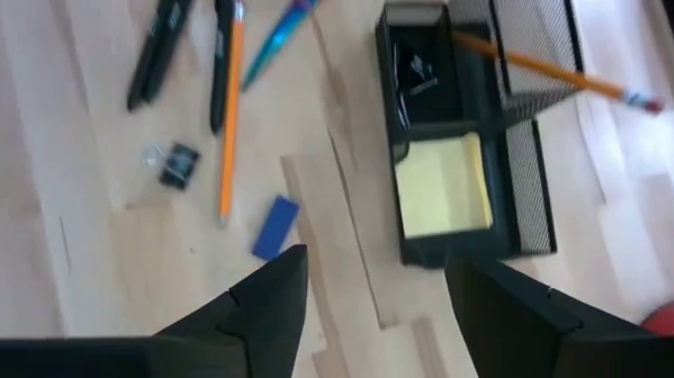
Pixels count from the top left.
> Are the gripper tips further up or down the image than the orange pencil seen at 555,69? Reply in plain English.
The gripper tips are further down in the image.
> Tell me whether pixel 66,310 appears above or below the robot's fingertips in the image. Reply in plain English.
In the image, pixel 66,310 is below the robot's fingertips.
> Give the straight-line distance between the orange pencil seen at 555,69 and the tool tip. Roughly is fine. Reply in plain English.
Looks like 203 millimetres.
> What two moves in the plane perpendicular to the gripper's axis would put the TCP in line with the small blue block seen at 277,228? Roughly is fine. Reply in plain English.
In the tool frame, pointing the fingers straight at the small blue block seen at 277,228 calls for a shift of 67 millimetres to the left and 62 millimetres down.
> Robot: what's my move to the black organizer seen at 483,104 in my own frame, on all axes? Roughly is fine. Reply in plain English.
Looks like 103 millimetres to the right, 24 millimetres up and 229 millimetres forward.
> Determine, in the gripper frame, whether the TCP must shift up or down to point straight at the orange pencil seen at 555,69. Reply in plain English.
In the gripper's own frame, pointing straight at the orange pencil seen at 555,69 requires the gripper to move up.
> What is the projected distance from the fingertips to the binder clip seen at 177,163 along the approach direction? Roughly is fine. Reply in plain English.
The binder clip seen at 177,163: 171 millimetres.
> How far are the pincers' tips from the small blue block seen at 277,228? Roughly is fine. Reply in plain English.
The fingertips are 184 millimetres from the small blue block seen at 277,228.
